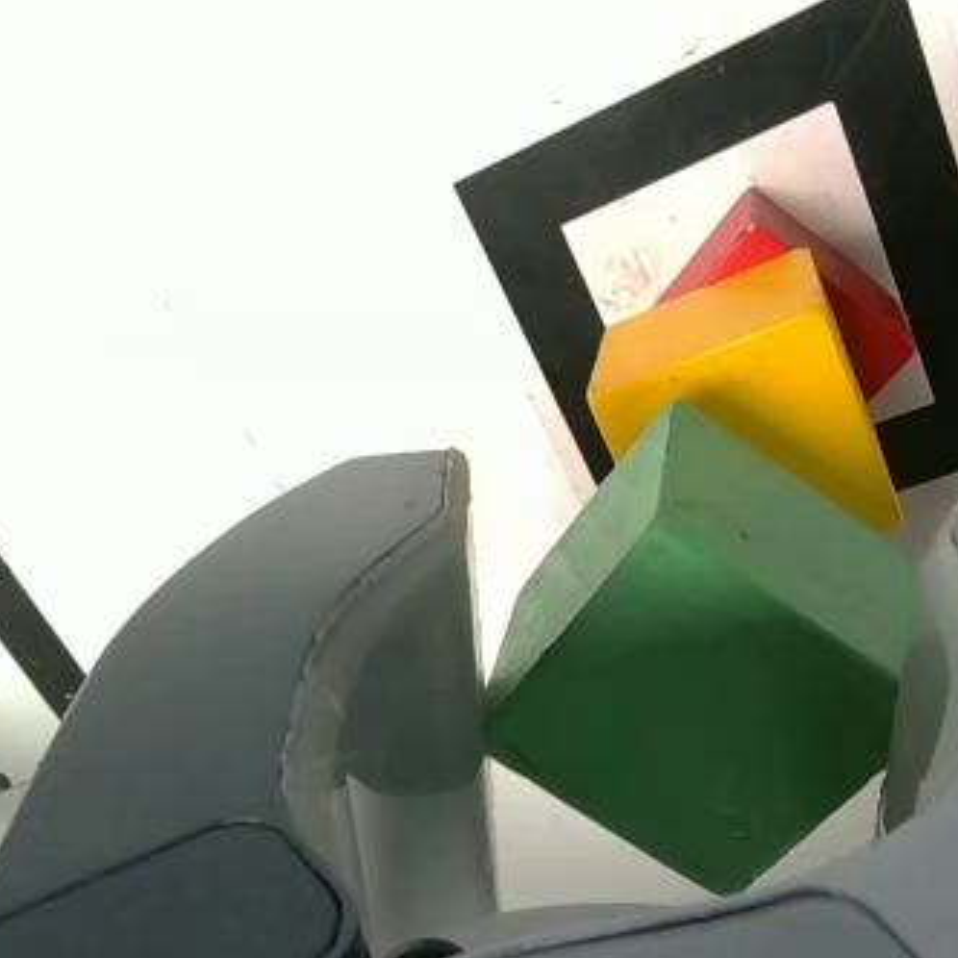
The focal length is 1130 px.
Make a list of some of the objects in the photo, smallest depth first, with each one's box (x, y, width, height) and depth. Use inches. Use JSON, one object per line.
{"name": "yellow block", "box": [589, 248, 314, 283], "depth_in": 6.7}
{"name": "red block", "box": [661, 190, 254, 208], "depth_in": 8.0}

